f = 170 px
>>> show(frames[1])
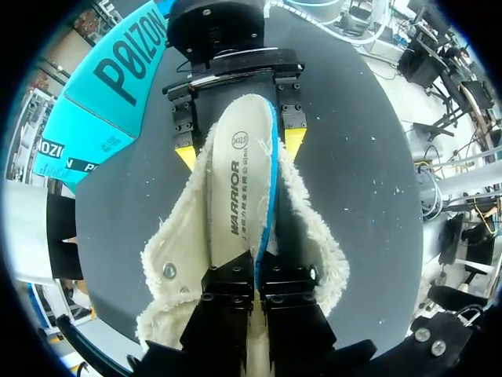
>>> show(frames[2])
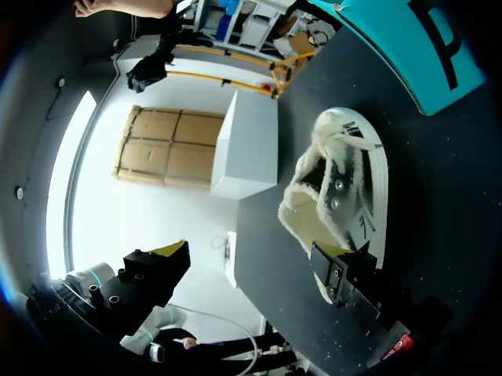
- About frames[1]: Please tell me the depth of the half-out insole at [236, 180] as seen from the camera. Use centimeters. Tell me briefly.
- Around 10.5 cm.
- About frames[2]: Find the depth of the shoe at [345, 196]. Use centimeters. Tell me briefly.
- Close to 13.4 cm.
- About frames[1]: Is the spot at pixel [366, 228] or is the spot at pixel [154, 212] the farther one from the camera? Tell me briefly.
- The spot at pixel [154, 212] lies farther out.
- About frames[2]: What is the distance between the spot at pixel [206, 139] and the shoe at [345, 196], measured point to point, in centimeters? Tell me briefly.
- It comes to 154.3 cm.
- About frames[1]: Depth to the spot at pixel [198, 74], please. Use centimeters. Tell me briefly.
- That's 11.8 cm.
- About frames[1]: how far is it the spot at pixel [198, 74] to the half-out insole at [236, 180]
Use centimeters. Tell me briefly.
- They're about 11.2 cm apart.
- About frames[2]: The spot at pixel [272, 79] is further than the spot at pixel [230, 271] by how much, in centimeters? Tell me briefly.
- About 52.6 cm further away.
